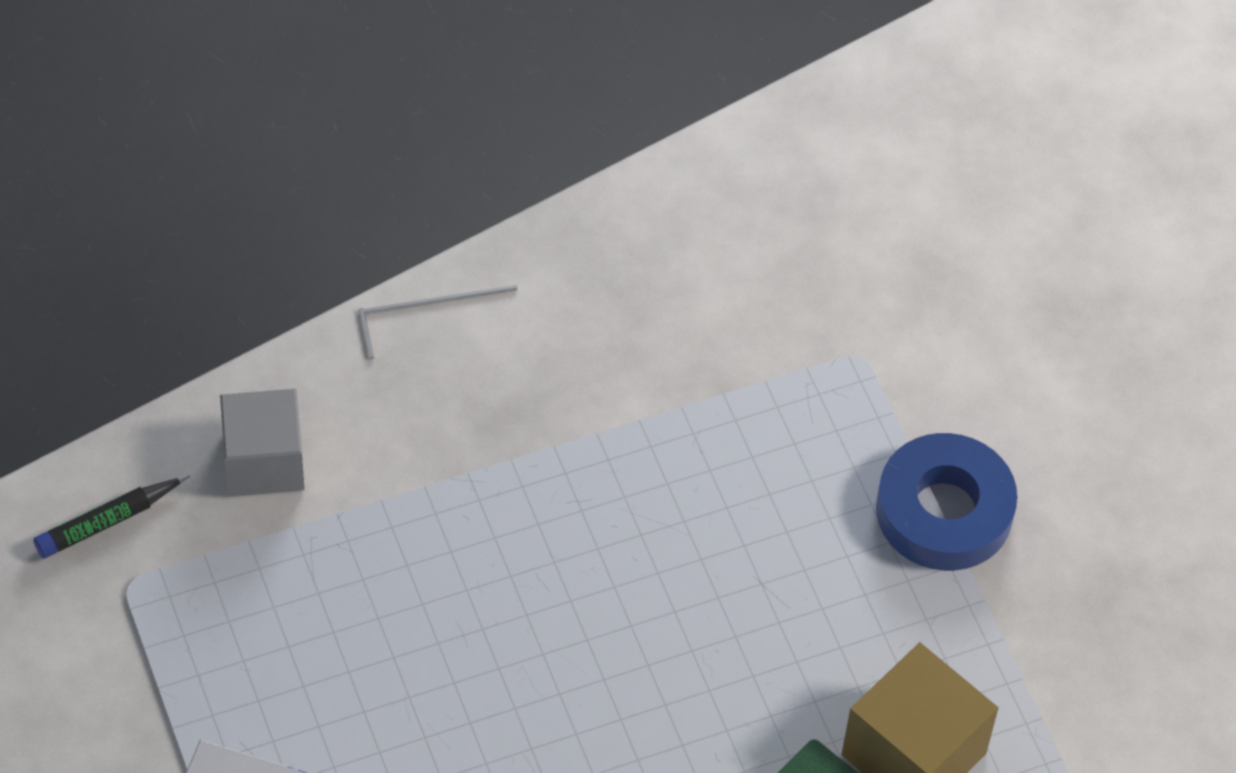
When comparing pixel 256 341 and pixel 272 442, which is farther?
pixel 256 341

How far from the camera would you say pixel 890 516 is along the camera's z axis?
6.262 ft

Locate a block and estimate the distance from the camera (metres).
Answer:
(262, 442), 1.898 metres

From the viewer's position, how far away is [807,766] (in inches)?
71.92

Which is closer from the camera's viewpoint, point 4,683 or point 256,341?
point 4,683

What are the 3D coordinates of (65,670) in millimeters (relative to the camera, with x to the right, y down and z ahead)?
(-274, 141, 1871)

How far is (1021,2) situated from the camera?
211.1cm

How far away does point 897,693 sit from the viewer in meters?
1.820

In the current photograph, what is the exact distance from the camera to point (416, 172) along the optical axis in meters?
3.046

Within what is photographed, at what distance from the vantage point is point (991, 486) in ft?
6.299

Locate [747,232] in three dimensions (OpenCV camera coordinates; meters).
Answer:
(0.070, -0.083, 2.023)

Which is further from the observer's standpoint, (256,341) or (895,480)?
(256,341)

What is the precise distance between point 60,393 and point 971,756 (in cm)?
125.4

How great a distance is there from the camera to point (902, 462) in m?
1.926

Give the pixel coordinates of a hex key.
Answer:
(417, 303)

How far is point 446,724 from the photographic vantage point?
1860 mm

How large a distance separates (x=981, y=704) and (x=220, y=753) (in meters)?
0.366

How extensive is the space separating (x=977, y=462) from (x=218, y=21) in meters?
1.341

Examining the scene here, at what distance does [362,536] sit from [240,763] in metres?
0.189
